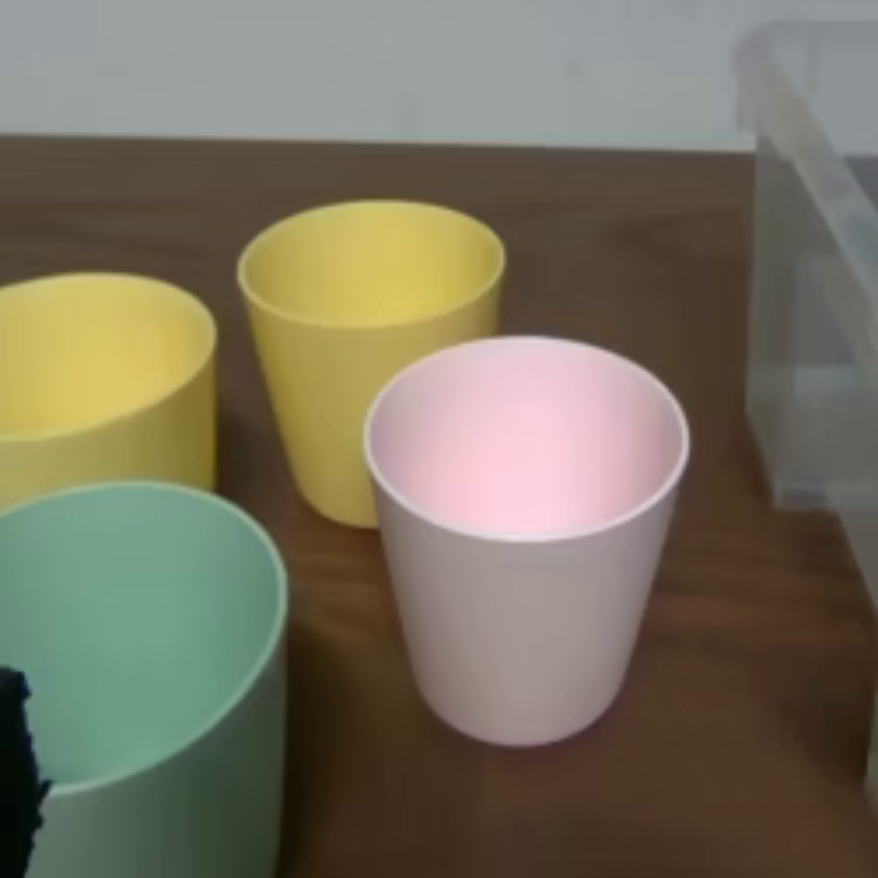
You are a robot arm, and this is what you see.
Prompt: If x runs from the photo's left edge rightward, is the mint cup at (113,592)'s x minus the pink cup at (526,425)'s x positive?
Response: no

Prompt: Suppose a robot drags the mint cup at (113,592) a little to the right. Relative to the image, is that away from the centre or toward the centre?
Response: toward the centre

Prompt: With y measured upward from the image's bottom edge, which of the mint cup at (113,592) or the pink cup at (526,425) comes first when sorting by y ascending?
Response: the mint cup

